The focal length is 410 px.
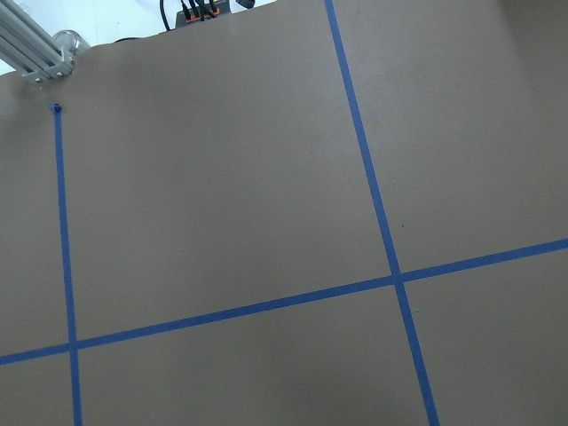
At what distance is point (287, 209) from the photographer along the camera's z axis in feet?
1.624

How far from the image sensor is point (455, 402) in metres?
0.422

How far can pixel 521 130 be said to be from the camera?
477 mm

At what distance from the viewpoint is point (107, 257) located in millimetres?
514

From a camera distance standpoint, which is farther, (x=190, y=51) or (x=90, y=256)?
(x=190, y=51)

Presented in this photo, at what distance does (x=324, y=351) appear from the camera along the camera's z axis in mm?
452

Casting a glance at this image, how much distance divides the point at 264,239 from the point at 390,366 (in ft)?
0.653

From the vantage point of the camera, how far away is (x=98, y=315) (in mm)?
499

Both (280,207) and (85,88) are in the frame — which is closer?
(280,207)

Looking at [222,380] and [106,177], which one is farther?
[106,177]

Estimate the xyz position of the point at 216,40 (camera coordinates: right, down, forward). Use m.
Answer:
(-0.095, -0.236, 0.564)

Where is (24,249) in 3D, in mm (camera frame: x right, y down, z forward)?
(-340, 50, 534)

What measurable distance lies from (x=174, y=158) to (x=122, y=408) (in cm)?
30.5

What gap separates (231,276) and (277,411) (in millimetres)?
156

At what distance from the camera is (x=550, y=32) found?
0.498 meters

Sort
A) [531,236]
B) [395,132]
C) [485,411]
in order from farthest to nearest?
[395,132]
[531,236]
[485,411]

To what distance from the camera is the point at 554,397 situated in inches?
16.15

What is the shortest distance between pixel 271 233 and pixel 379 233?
12.7 cm

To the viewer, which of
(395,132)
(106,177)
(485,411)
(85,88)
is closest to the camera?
(485,411)

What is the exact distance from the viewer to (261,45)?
552 millimetres

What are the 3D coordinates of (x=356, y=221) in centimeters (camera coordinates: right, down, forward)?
(8.3, 1.1, 48.0)

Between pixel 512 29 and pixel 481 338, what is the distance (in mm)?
374

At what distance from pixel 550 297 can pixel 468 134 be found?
0.656 ft
